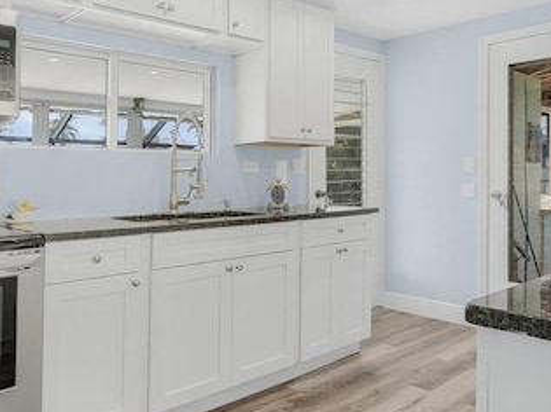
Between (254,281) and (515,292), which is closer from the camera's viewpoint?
(515,292)

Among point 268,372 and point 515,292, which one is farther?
point 268,372

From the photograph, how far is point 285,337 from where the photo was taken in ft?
9.81

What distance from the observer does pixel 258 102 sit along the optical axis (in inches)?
131

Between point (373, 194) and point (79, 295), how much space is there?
2.99 metres

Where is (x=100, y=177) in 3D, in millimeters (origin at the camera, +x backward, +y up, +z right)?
(-2874, 158, -935)

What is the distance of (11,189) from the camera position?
2.56m

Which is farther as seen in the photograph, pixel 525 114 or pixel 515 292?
pixel 525 114

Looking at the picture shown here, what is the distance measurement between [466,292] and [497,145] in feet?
3.81

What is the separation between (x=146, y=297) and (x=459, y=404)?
1689mm

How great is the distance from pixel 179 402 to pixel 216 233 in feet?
2.65

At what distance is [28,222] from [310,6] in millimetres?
2224

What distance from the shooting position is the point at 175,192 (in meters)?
3.12

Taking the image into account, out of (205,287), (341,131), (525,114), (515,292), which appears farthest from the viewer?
(341,131)

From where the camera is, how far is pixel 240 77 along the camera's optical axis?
11.2 feet

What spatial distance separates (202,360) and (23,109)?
5.00 feet

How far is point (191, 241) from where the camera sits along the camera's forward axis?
100 inches

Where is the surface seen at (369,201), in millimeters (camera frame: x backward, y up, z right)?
(-4637, 42, 837)

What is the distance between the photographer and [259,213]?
325cm

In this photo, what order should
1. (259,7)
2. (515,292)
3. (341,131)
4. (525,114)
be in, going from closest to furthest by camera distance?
(515,292)
(259,7)
(525,114)
(341,131)

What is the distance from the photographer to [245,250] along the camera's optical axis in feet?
9.15

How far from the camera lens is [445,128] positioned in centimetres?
421

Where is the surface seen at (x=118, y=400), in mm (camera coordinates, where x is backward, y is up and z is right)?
(-2325, -832, -670)
